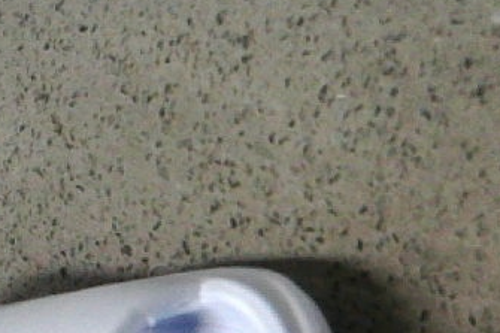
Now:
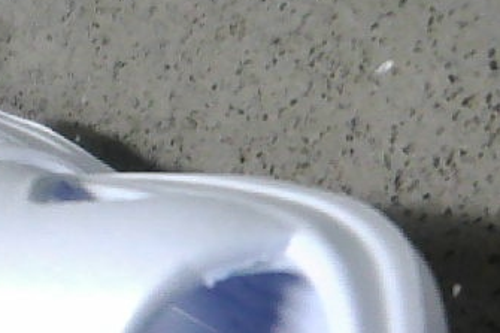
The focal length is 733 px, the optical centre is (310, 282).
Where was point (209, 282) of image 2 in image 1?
moved
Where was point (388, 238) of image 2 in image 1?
moved
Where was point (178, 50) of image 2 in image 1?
out of view
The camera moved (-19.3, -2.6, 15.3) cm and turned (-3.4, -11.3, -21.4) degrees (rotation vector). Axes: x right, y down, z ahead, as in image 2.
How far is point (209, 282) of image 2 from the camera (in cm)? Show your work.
Match in image 1: it moved, so can't triangulate
Estimated depth ≈ 11.5 cm
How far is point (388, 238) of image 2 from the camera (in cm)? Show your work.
Match in image 1: it moved, so can't triangulate
Estimated depth ≈ 10.7 cm
